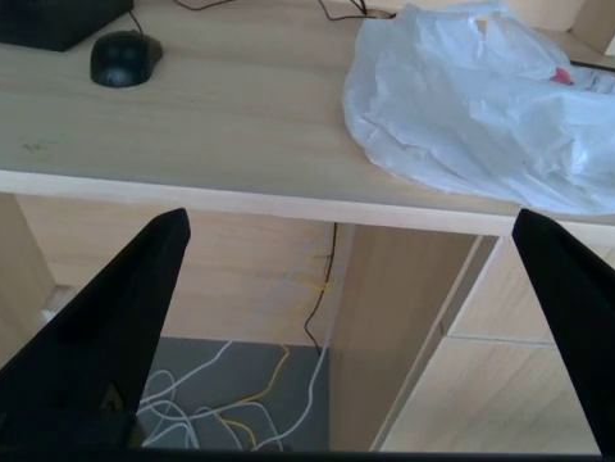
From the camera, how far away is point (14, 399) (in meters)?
0.067

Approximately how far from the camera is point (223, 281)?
105.2 cm

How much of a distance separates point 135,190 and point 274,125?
0.130 metres

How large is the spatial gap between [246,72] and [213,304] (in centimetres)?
78.9

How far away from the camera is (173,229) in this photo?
0.115m

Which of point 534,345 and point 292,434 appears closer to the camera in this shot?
point 534,345

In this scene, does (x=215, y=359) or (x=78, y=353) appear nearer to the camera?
(x=78, y=353)

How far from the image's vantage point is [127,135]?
0.329 meters

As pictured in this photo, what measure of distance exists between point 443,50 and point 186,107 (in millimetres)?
216

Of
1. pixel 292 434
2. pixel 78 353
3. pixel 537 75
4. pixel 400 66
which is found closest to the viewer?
pixel 78 353

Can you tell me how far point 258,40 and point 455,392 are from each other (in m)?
0.467

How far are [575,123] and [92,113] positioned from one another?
1.128 ft

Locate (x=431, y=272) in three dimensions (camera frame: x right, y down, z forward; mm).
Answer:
(130, 44, 441)

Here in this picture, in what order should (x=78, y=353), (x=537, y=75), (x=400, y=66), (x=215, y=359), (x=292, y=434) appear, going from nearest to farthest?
(x=78, y=353)
(x=400, y=66)
(x=537, y=75)
(x=292, y=434)
(x=215, y=359)

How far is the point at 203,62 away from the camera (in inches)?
17.36

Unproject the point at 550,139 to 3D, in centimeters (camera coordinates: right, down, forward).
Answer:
(13.1, -4.9, 22.4)

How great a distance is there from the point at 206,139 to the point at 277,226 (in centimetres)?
59.6

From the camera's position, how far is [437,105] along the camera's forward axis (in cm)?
28.0

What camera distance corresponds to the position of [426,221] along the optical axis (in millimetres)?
297

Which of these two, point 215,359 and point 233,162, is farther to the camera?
point 215,359

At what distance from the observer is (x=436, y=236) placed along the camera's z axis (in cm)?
43.4

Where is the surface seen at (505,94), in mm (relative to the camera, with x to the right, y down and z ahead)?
(112, -77, 236)

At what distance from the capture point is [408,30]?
294 mm
